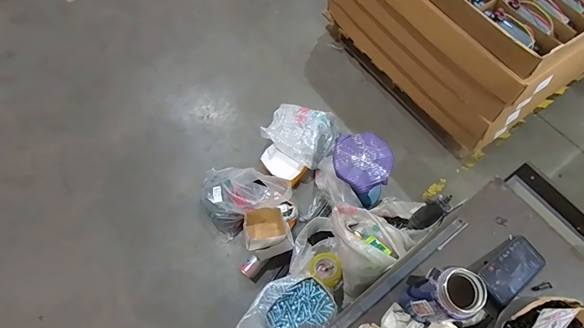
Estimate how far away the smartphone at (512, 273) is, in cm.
71.0
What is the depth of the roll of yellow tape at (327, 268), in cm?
122.0
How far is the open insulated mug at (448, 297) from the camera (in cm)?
57.6
